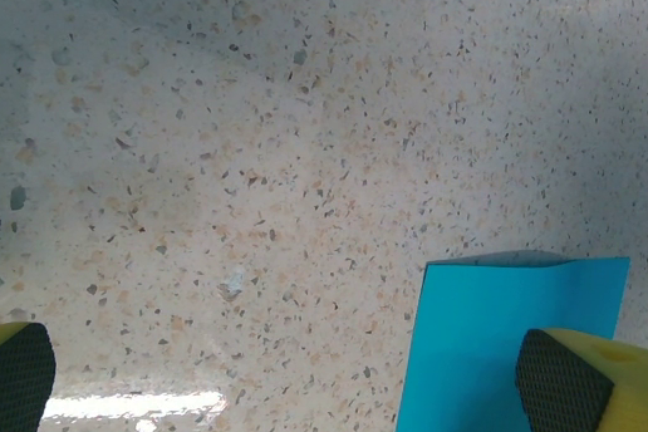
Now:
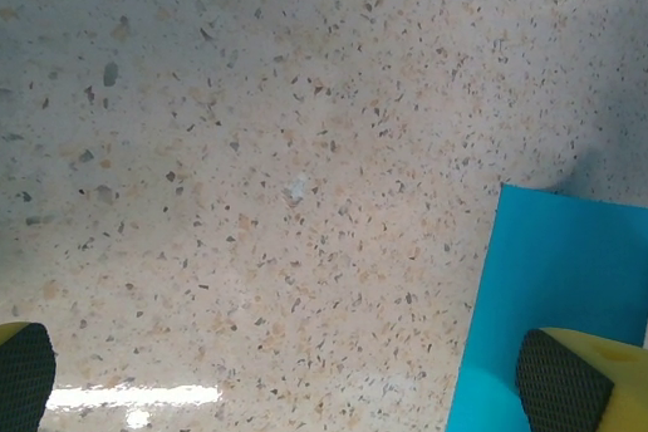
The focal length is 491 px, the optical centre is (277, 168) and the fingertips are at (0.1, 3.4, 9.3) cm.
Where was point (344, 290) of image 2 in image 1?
[294, 375]
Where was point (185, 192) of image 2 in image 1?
[109, 303]
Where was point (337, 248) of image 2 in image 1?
[283, 334]
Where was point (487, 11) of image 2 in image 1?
[440, 75]
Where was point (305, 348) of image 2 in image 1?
out of view
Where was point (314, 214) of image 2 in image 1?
[255, 304]
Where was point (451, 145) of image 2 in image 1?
[406, 214]
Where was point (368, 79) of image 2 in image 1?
[308, 162]
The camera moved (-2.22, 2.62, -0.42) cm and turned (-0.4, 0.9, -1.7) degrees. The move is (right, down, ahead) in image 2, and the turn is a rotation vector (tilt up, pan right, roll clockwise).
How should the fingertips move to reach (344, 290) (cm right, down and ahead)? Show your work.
In image 1: (294, 375)
Lens distortion: small
With the camera's turn undone = (294, 375) rotated by (0.4, -0.9, 1.7) degrees = (280, 371)
Disparity in y = 371 - 290 = 81 px
Pixels from centre = 371 - 168 = 203 px
Depth = (focal length × move down - pixels from centre × move ahead) / disparity = (491 × 2.62 - 203 × (-0.42)) / 81 = (1286.42 - (-85.26)) / 81 = 1371.68 / 81 = 16.9 cm
Right of the camera = (x - centre x) × depth / focal length = (344 - 277) × 16.9 / 491 = 2.3 cm
Down from the camera = (y - centre y) × depth / focal length = (290 - 168) × 16.9 / 491 = 4.2 cm
From the fingertips = (right, down, depth) - fingertips = (2.3, 4.2, 16.9) - (0.1, 3.4, 9.3) = (2.2, 0.8, 7.6) cm
Between the fingers? no
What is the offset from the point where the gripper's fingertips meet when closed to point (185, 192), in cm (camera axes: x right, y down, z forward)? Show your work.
In image 1: (109, 303)
Lens distortion: small
With the camera's turn undone = (109, 303) rotated by (0.4, -0.9, 1.7) degrees = (97, 295)
Disparity in y = 295 - 192 = 103 px
Pixels from centre = 295 - 168 = 127 px
Depth = (focal length × move down - pixels from centre × move ahead) / disparity = (491 × 2.62 - 127 × (-0.42)) / 103 = (1286.42 - (-53.34)) / 103 = 1339.76 / 103 = 13.0 cm
Right of the camera = (x - centre x) × depth / focal length = (185 - 277) × 13.0 / 491 = -2.4 cm
Down from the camera = (y - centre y) × depth / focal length = (192 - 168) × 13.0 / 491 = 0.6 cm
From the fingertips = (right, down, depth) - fingertips = (-2.4, 0.6, 13.0) - (0.1, 3.4, 9.3) = (-2.5, -2.8, 3.7) cm
Between the fingers? no
